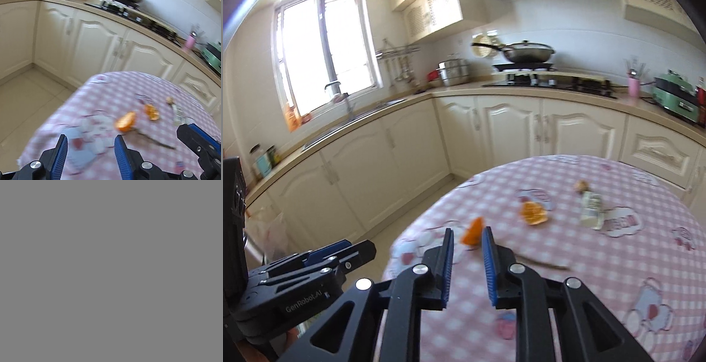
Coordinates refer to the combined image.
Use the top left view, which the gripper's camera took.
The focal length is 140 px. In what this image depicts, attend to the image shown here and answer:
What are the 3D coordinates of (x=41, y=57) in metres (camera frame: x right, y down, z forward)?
(-0.665, -0.337, 1.260)

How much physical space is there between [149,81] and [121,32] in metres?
0.572

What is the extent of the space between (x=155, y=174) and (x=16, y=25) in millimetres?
1265

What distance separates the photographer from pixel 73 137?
7.81 inches

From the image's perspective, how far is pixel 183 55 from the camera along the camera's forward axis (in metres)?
0.798

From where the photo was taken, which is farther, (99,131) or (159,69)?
(159,69)

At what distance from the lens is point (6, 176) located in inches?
2.19

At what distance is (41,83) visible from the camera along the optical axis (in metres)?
1.264

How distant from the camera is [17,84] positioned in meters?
1.124

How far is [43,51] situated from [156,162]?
1324 millimetres

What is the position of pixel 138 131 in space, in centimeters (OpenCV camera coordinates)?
(5.4, 7.8, 26.3)

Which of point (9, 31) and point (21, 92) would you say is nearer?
point (9, 31)

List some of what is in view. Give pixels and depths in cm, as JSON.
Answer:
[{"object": "thin brown twig", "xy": [154, 140], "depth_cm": 26.0}, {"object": "small empty bottle", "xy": [179, 115], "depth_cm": 34.1}, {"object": "small tan scrap", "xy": [170, 99], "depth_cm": 38.1}]

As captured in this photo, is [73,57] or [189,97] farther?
[73,57]

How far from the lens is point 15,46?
100.2cm

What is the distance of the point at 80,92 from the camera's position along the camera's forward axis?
292mm

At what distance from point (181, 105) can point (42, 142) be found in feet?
1.310

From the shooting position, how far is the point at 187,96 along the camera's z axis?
483mm
